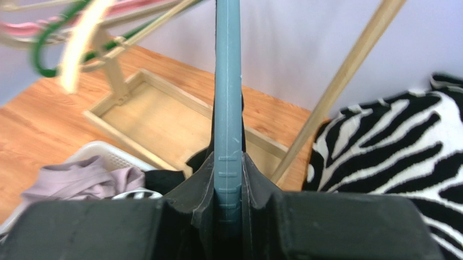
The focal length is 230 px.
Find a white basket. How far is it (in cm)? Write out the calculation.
Pixel: (118, 159)
Opposite edges: (77, 150), (149, 164)
Span in pixels = sqrt((149 - 77)**2 + (164 - 150)**2) = 73 px
True span ~ 16.6 cm
Depth = focal length * true span / span in pixels = 230 * 16.6 / 73 = 52.3 cm
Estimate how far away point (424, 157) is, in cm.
42.9
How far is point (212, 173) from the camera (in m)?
0.10
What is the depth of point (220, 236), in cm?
9.1
